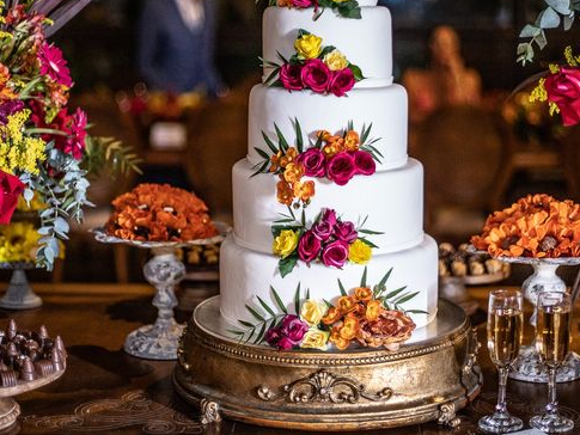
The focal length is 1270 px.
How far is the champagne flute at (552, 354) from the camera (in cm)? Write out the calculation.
Edges: (552, 291), (551, 434)
Actual size ≈ 32.0 cm
Size in the image = √((552 − 551)² + (434 − 291)²) = 143 px
Depth = focal length × actual size / size in the image = 1270 × 32.0 / 143 = 284.2 cm
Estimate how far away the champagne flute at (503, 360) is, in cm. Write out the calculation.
Edges: (501, 288), (500, 434)
Actual size ≈ 32.9 cm
Size in the image = √((501 − 500)² + (434 − 288)²) = 146 px
Depth = focal length × actual size / size in the image = 1270 × 32.9 / 146 = 286.2 cm
